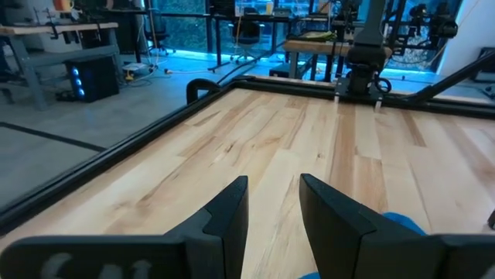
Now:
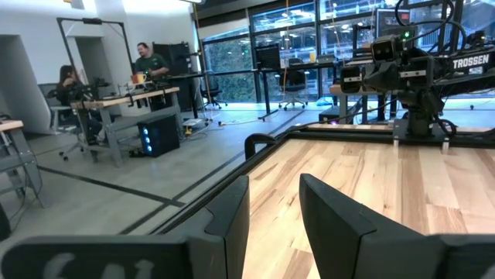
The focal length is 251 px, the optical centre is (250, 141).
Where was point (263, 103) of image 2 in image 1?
[214, 54]
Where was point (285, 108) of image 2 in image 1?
[236, 61]
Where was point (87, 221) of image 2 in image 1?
[2, 170]
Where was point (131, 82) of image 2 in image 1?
[54, 8]
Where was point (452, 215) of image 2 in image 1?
[374, 165]
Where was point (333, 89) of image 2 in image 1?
[286, 45]
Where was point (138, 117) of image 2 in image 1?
[66, 54]
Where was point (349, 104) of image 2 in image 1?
[300, 63]
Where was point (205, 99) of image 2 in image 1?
[150, 42]
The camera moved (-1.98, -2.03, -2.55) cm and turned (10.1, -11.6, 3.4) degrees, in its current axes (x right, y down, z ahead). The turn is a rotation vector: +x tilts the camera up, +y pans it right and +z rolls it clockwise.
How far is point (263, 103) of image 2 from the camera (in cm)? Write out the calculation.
In image 1: (214, 54)
Lens distortion: small
With the camera's turn undone = (214, 54) rotated by (-10.1, 11.6, -3.4) degrees = (262, 103)
Parallax in x = 262 - 263 = -1 px, too small to triangulate
Estimated depth ≈ 518.4 cm
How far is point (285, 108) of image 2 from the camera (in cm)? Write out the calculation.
In image 1: (236, 61)
Lens distortion: small
With the camera's turn undone = (236, 61) rotated by (-10.1, 11.6, -3.4) degrees = (283, 107)
Parallax in x = 283 - 285 = -2 px, too small to triangulate
Estimated depth ≈ 490.5 cm
